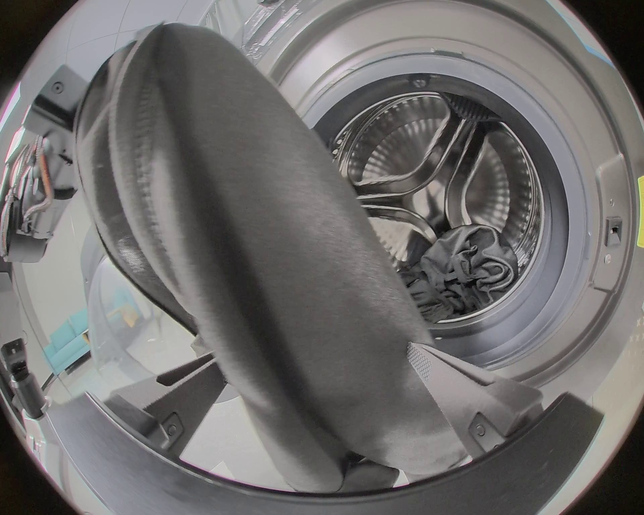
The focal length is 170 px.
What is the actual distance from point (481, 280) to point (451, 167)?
0.229m

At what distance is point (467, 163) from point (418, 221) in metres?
0.169

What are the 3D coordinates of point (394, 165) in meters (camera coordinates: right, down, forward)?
(0.169, -0.215, 0.363)

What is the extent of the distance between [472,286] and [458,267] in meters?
0.049

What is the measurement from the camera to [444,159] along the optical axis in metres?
0.286

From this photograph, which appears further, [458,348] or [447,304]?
[447,304]

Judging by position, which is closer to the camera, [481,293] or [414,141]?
[481,293]

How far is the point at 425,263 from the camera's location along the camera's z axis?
11.86 inches

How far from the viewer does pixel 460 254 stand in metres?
0.251

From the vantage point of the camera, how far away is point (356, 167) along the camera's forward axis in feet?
1.426

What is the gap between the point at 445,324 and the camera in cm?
21.3

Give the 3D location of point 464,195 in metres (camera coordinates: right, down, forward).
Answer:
(0.295, -0.129, 0.291)

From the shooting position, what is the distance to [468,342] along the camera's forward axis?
16.0cm

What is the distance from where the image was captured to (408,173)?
13.55 inches

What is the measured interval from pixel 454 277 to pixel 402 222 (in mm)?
193

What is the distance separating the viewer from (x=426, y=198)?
0.343 metres

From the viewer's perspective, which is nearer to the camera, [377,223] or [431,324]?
[431,324]
